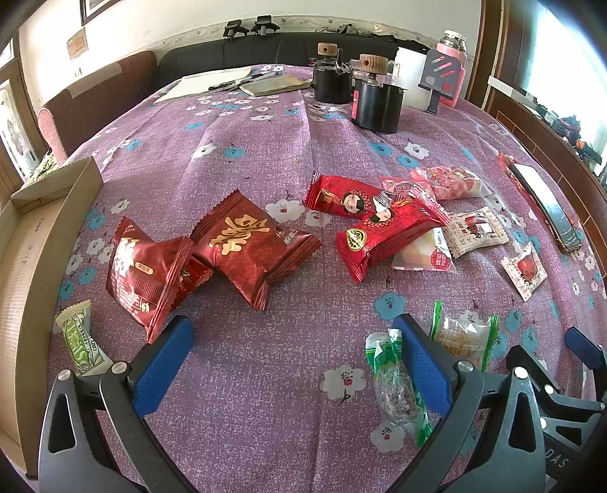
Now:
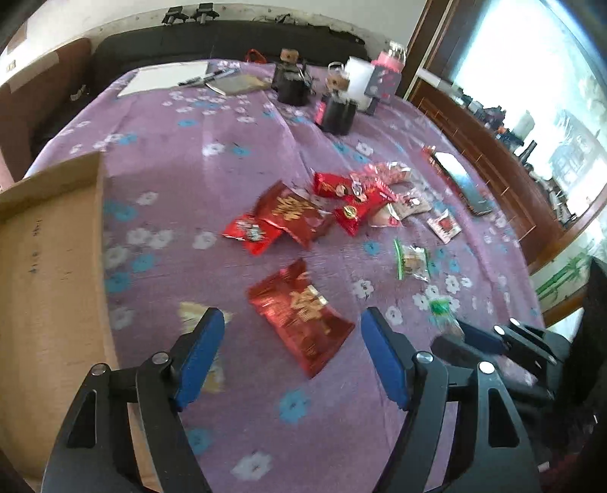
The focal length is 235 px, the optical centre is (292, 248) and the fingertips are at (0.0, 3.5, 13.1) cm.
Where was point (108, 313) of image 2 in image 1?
[49, 317]
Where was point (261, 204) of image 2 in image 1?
[199, 228]
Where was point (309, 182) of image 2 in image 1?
[309, 190]
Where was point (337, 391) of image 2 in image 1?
out of view
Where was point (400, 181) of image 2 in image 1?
[464, 196]
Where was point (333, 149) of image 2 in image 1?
[367, 149]
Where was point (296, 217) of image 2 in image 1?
[238, 249]
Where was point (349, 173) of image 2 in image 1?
[383, 179]
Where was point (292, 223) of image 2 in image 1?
[230, 258]
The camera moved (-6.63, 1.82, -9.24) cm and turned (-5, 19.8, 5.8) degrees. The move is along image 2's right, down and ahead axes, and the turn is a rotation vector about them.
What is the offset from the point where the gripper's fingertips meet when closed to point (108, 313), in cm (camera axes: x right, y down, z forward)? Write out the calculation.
Match in image 1: (49, 317)
Lens distortion: too large to triangulate
Estimated depth ≈ 12.9 cm
Right of the camera ≈ -13.7 cm
Down from the camera ≈ 4.8 cm
From the fingertips = (right, down, depth) − fingertips = (-13.7, 4.8, 12.9) − (0.0, 3.5, 13.1) = (-13.7, 1.3, -0.2) cm
Between the fingers? no
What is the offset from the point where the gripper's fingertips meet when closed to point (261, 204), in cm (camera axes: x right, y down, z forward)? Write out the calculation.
Match in image 1: (199, 228)
Lens distortion: small
Without the rotation = (199, 228) rotated by (5, -19.8, -5.8) degrees = (80, 216)
Disparity in x = 80 − 261 = -181 px
Pixels from centre = 80 − 292 = -212 px
Depth = (focal length × move right − pixels from centre × move ahead) / disparity = (235 × (-6.63) − (-212) × (-9.24)) / (-181) = (-1558.05 − 1958.88) / (-181) = -3516.93 / (-181) = 19.4 cm
Right of the camera = (x − centre x) × depth / focal length = (261 − 292) × 19.4 / 235 = -2.6 cm
Down from the camera = (y − centre y) × depth / focal length = (204 − 248) × 19.4 / 235 = -3.6 cm
From the fingertips = (right, down, depth) − fingertips = (-2.6, -3.6, 19.4) − (0.0, 3.5, 13.1) = (-2.6, -7.1, 6.3) cm
Between the fingers? no
